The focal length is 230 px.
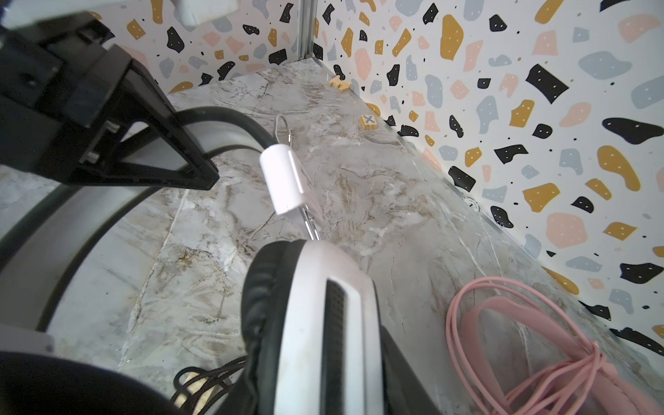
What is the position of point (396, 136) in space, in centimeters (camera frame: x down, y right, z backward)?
(-15.0, 16.1, -53.8)

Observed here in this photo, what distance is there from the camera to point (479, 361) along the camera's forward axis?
278mm

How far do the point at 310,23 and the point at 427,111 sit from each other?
389 mm

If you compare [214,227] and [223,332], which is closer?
[223,332]

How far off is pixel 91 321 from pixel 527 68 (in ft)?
2.129

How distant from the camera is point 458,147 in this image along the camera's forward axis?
0.466m

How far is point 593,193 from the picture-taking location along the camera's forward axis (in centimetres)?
34.2

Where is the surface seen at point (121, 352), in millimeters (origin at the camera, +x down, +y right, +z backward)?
(153, -227, -257)

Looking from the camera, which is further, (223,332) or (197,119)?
(223,332)

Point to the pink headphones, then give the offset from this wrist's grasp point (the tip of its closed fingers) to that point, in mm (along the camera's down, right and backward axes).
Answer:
(587, 371), offset (121, 289, -163)

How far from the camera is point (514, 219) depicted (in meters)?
0.441

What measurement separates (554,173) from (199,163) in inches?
19.41

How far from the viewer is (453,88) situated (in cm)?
42.7

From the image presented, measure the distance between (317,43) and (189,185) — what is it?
618 millimetres

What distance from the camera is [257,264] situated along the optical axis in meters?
0.090

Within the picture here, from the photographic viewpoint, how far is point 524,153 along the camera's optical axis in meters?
0.386

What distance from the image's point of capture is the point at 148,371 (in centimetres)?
25.3

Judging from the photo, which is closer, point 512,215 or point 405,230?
point 405,230
